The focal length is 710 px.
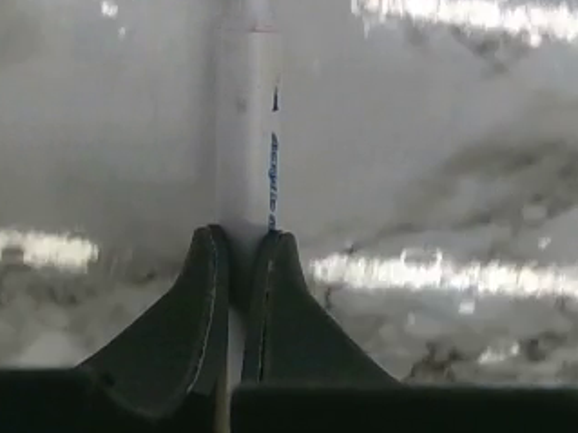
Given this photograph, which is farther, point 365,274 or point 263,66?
point 365,274

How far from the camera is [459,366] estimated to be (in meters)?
0.182

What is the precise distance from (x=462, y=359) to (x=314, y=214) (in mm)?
56

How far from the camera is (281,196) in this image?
0.160 meters

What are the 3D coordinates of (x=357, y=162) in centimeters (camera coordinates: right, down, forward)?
(1.5, -1.2, 15.9)

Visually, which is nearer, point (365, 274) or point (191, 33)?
point (191, 33)

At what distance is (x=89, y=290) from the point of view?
16.2cm

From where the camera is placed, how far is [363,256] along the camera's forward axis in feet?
0.550

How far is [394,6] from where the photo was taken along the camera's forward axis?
0.148m

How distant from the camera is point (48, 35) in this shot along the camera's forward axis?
14.1 centimetres

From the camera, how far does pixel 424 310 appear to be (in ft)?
0.575

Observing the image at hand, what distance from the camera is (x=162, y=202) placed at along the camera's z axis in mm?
157

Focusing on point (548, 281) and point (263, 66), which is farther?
point (548, 281)

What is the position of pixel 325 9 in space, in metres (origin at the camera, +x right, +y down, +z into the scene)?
(0.008, -0.043, 0.146)

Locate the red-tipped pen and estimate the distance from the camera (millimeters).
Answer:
(250, 104), 149 millimeters

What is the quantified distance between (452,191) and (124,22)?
0.269 ft

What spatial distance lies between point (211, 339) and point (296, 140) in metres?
0.074
